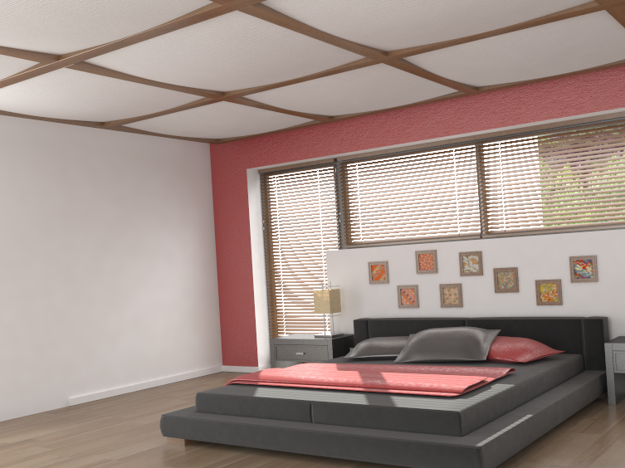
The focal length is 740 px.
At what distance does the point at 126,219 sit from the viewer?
694cm

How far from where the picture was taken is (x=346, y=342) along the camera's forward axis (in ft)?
21.4

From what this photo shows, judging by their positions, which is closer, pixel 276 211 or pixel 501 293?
pixel 501 293

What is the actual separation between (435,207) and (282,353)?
190cm

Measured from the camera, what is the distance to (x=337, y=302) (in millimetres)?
6615

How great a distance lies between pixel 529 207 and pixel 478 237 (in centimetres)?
50

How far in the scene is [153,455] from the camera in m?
4.38

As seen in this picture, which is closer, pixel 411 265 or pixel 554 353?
pixel 554 353

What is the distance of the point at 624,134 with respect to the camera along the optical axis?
559cm

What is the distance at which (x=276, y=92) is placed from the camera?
5.46 metres

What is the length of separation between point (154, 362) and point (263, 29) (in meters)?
4.07

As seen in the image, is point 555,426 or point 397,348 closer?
point 555,426

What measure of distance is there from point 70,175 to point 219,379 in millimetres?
2409

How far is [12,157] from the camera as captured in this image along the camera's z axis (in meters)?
6.05

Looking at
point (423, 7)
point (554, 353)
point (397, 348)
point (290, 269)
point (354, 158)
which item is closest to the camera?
point (423, 7)

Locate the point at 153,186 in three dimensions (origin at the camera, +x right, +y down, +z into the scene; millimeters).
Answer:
(-1550, -466, 7248)

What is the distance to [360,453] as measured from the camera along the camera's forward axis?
3.78m

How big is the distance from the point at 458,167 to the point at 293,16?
295cm

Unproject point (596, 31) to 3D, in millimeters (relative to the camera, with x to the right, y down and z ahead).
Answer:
(1684, -1198, 4363)

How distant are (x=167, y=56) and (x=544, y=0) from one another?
2.11 metres

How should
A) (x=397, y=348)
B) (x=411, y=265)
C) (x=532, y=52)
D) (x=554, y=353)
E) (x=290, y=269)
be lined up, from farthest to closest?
(x=290, y=269), (x=411, y=265), (x=397, y=348), (x=554, y=353), (x=532, y=52)

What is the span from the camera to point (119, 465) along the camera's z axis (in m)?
4.22

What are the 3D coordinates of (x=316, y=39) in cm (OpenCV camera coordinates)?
(2, -111, 423)
